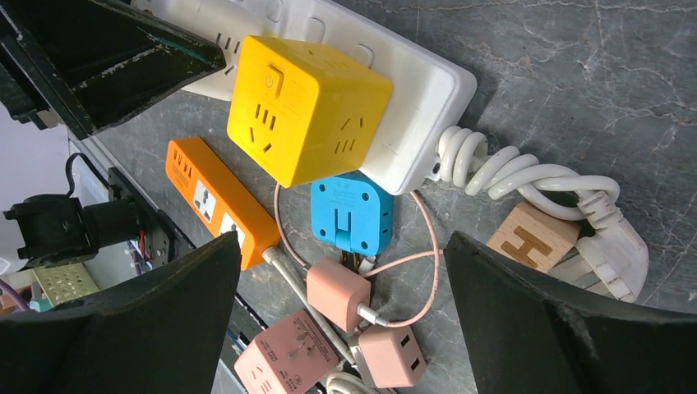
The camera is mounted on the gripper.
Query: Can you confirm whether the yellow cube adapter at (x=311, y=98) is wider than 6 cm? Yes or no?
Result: yes
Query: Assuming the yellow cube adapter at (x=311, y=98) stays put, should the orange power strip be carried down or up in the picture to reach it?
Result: up
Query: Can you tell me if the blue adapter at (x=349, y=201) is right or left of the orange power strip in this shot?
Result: right
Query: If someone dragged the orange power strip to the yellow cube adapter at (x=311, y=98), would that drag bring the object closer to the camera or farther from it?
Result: closer
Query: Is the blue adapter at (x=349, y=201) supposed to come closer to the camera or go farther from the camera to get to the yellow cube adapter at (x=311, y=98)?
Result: closer
